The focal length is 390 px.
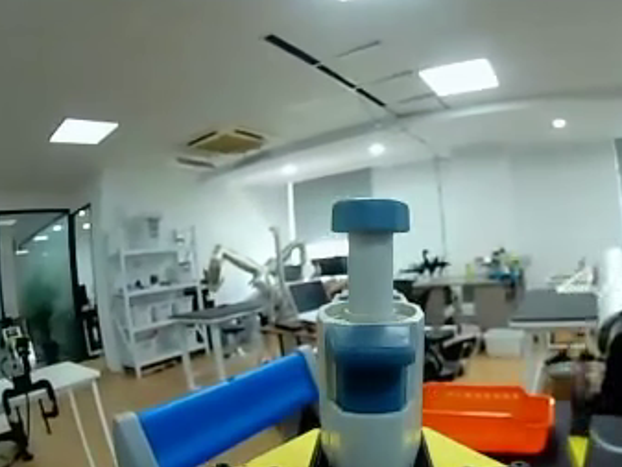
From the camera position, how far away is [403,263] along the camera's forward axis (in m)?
5.735

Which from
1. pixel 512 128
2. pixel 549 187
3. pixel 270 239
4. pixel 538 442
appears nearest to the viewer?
pixel 538 442

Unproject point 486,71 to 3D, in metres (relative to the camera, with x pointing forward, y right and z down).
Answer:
(2.810, 1.375, -1.390)

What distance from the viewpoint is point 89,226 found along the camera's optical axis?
5.081 meters

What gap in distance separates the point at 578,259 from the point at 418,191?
8.247 feet

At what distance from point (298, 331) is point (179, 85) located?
2.168 m

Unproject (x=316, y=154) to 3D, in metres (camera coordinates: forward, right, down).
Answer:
(5.079, 0.057, -1.041)

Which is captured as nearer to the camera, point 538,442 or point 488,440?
point 538,442

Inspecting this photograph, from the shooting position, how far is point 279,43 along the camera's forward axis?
2.485 metres

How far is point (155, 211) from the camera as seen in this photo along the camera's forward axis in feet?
16.669

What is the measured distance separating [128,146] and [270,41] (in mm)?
2472

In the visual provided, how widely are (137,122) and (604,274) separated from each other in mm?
3934

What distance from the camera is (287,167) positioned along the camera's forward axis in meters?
5.627

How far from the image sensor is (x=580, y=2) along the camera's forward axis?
1720 millimetres

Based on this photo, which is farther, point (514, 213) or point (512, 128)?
point (514, 213)

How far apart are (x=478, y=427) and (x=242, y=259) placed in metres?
2.636

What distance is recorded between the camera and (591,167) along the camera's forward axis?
424.1cm

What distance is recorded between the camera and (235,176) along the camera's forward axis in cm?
570.0

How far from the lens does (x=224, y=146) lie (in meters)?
4.600

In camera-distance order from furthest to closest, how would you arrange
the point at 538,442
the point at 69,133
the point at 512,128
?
the point at 512,128 > the point at 69,133 > the point at 538,442

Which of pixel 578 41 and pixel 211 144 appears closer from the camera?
pixel 578 41

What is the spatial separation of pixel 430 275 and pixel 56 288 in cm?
534.0

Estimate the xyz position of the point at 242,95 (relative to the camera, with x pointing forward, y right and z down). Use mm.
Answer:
(3311, -627, -1234)
